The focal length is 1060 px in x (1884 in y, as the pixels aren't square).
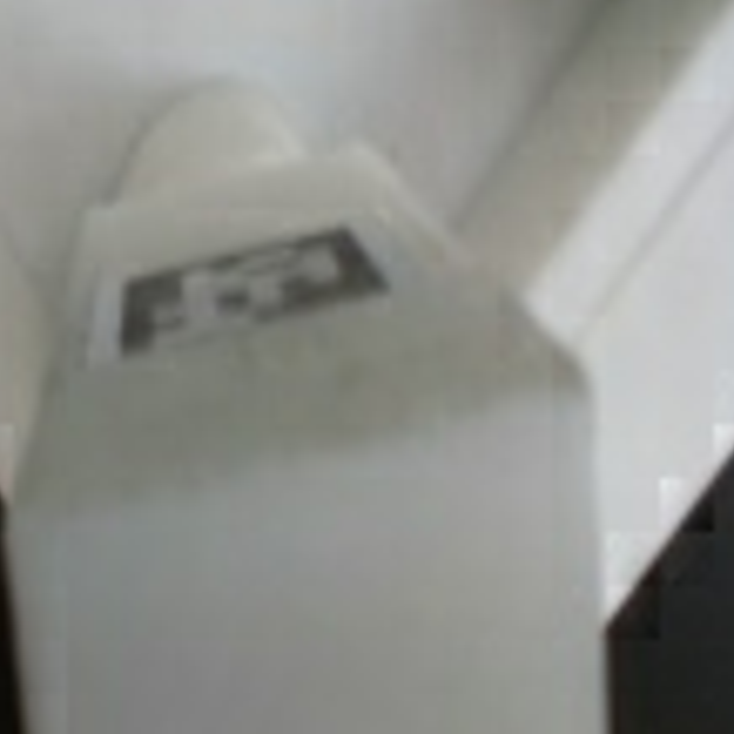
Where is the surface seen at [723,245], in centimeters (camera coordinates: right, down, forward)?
(4.3, -0.8, 13.6)

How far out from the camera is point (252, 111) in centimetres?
14.6

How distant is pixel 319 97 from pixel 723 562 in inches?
3.15

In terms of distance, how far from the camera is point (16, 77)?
0.462 ft

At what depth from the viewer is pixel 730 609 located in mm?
181

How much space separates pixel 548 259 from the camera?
0.134m

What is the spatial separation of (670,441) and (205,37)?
0.222 feet

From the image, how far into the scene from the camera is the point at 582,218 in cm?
13.4

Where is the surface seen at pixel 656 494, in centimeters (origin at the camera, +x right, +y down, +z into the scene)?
(3.6, 0.9, 13.9)

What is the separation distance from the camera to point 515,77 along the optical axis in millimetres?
157

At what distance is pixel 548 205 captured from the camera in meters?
0.140

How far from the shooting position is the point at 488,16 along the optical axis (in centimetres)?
15.4

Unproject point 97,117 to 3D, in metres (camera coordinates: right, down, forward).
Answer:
(-0.037, -0.019, 0.144)

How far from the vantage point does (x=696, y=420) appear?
0.456 ft
